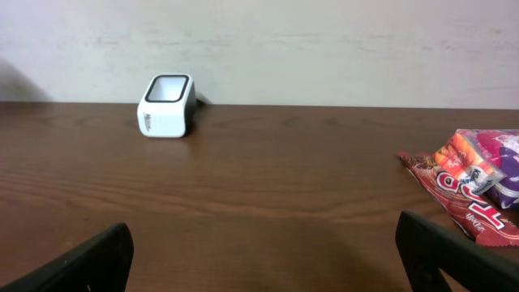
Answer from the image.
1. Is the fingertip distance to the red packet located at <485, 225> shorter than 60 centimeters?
yep
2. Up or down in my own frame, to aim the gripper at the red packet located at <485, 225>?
down
